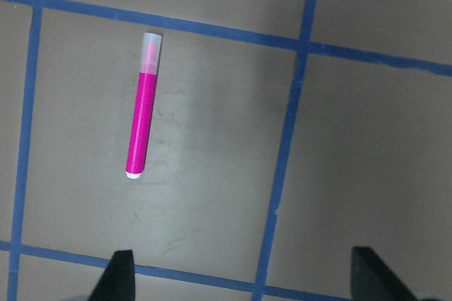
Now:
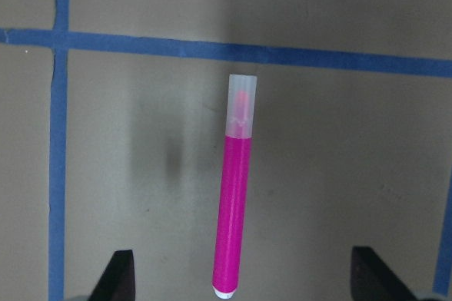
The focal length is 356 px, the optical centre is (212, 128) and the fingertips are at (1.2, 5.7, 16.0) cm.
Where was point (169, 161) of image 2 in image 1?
[103, 88]
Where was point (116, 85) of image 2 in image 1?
[72, 35]
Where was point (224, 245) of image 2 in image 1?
[134, 139]
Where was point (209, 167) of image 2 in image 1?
[129, 93]
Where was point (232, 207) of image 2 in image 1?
[140, 117]
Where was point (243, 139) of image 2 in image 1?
[150, 74]
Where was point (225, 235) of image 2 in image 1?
[135, 135]
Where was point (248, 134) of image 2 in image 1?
[154, 72]
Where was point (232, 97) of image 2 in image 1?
[144, 46]
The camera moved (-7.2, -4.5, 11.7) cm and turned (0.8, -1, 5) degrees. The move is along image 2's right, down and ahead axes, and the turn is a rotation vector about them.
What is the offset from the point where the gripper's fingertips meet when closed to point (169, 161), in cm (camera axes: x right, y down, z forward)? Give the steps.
In image 1: (103, 88)
Lens distortion: small
Corrected for the turn = (103, 88) rotated by (-0.8, 1, -5) degrees = (107, 103)
Disparity in x = 107 - 169 = -62 px
Pixels from centre = 107 - 212 = -105 px
Depth = (focal length * move right - pixels from centre * move ahead) / disparity = (356 * (-7.2) - (-105) * 11.7) / (-62) = (-2563.2 - (-1228.5)) / (-62) = -1334.7 / (-62) = 21.5 cm
Right of the camera = (x - centre x) * depth / focal length = (169 - 212) * 21.5 / 356 = -2.6 cm
Down from the camera = (y - centre y) * depth / focal length = (161 - 128) * 21.5 / 356 = 2.0 cm
From the fingertips = (right, down, depth) - fingertips = (-2.6, 2.0, 21.5) - (1.2, 5.7, 16.0) = (-3.8, -3.7, 5.5) cm
Is that point where the fingertips would close? no
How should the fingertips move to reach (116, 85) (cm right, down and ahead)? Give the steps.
In image 1: (72, 35)
Lens distortion: small
Corrected for the turn = (72, 35) rotated by (-0.8, 1, -5) degrees = (72, 53)
Disparity in x = 72 - 116 = -44 px
Pixels from centre = 72 - 212 = -140 px
Depth = (focal length * move right - pixels from centre * move ahead) / disparity = (356 * (-7.2) - (-140) * 11.7) / (-44) = (-2563.2 - (-1638)) / (-44) = -925.2 / (-44) = 21.0 cm
Right of the camera = (x - centre x) * depth / focal length = (116 - 212) * 21.0 / 356 = -5.7 cm
Down from the camera = (y - centre y) * depth / focal length = (85 - 128) * 21.0 / 356 = -2.5 cm
From the fingertips = (right, down, depth) - fingertips = (-5.7, -2.5, 21.0) - (1.2, 5.7, 16.0) = (-6.9, -8.2, 5.0) cm
Is that point where the fingertips would close? no
